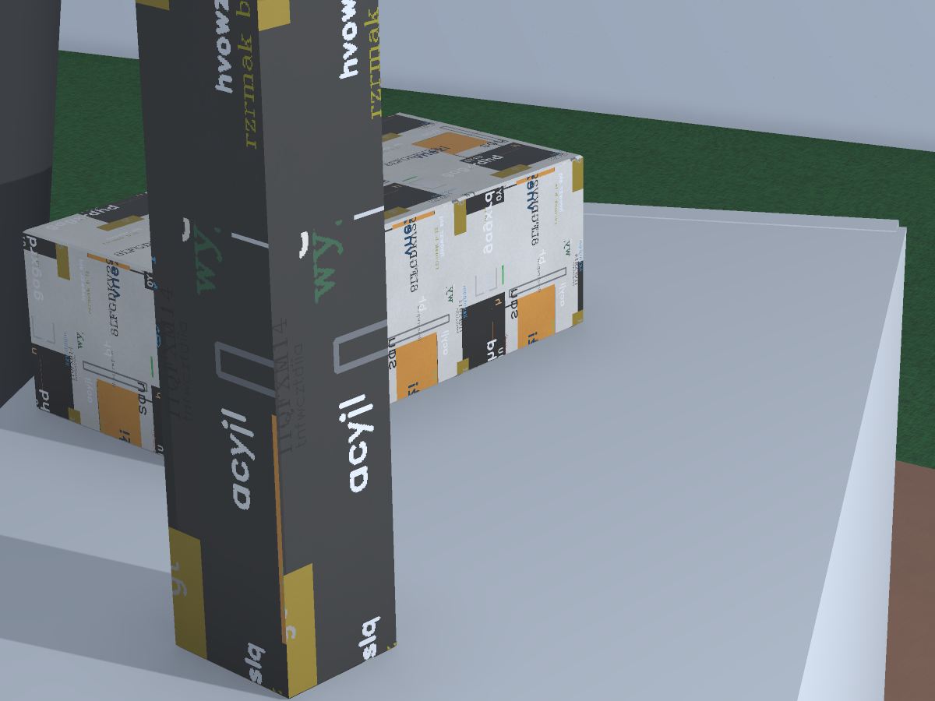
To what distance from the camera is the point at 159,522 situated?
30.01 inches

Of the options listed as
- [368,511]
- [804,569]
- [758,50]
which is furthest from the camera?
[758,50]

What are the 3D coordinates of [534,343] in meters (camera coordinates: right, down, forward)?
(0.023, -0.002, 0.894)

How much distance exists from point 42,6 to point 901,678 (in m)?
0.652

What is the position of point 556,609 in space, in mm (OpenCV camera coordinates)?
(24, 70, 706)

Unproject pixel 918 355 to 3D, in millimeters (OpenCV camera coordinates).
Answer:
(623, 7, 3586)

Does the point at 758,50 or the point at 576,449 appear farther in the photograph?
the point at 758,50

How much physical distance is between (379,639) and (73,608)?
0.090 metres

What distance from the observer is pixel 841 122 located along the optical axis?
454.3 cm

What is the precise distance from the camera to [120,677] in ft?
2.209

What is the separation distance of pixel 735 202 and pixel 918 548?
2.720 m

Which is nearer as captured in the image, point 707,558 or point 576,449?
point 707,558

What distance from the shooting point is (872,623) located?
95.9 centimetres

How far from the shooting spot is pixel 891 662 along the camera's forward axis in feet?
4.645

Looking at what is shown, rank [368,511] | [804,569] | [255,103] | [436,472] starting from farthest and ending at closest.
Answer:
[436,472]
[804,569]
[368,511]
[255,103]

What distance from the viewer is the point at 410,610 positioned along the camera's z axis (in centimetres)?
70.7

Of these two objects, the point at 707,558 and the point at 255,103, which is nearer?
the point at 255,103

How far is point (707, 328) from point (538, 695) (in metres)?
0.271

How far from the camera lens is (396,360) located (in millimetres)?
840

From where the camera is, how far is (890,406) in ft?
3.208

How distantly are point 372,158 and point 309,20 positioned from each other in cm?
4.3

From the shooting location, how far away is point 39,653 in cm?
68.7

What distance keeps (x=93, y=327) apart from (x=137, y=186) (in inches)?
141.51
